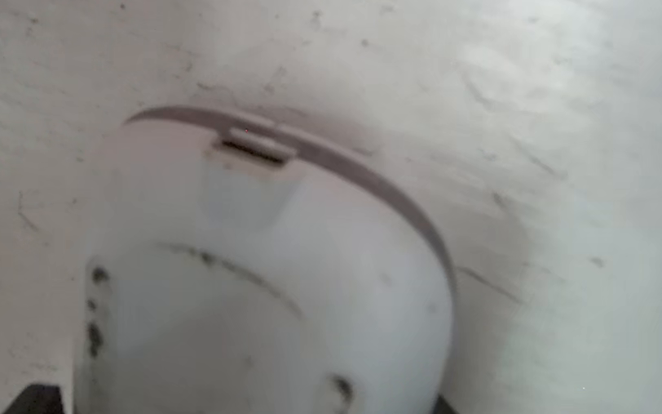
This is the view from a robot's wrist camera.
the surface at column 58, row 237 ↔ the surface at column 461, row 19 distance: 79 millimeters
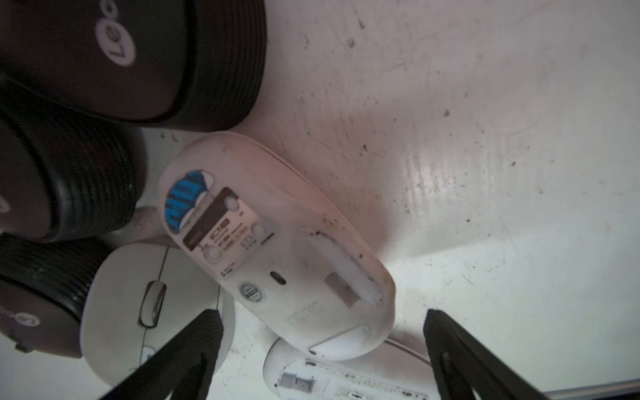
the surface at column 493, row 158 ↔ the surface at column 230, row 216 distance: 107 millimeters
